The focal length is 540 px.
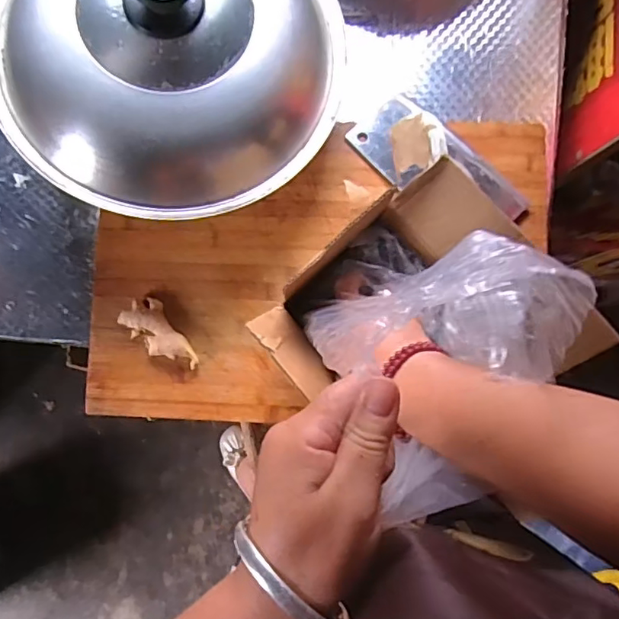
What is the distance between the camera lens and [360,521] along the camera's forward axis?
231 mm

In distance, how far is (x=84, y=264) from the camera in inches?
23.16

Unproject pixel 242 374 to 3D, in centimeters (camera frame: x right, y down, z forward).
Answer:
(-7.3, 6.9, 56.6)

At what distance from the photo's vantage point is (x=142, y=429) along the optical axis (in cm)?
126.9

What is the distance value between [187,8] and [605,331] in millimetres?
433

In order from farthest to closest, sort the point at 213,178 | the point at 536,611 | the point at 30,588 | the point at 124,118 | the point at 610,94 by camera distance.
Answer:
the point at 30,588, the point at 610,94, the point at 213,178, the point at 124,118, the point at 536,611

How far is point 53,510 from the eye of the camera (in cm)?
121.5

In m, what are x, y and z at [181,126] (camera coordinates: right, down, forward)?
(-0.110, -0.154, 0.457)

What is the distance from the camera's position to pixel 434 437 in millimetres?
366

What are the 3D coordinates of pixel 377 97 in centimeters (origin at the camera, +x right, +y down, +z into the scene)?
(7.2, -23.4, 62.2)

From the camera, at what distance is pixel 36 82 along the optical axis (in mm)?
465

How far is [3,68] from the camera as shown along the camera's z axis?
0.483 meters

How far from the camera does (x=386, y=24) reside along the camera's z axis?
0.639 meters

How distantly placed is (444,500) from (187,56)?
405 mm

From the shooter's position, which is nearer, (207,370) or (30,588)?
(207,370)

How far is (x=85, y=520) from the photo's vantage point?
1.213 meters

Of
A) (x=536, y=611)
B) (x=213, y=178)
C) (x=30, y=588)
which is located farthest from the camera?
(x=30, y=588)

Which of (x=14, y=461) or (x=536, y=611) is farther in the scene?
(x=14, y=461)

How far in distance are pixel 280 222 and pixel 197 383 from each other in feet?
0.632

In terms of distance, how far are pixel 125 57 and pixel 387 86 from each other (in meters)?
0.297

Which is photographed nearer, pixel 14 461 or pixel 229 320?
pixel 229 320

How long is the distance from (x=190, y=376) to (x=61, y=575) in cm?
92.9

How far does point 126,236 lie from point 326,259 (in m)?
0.258
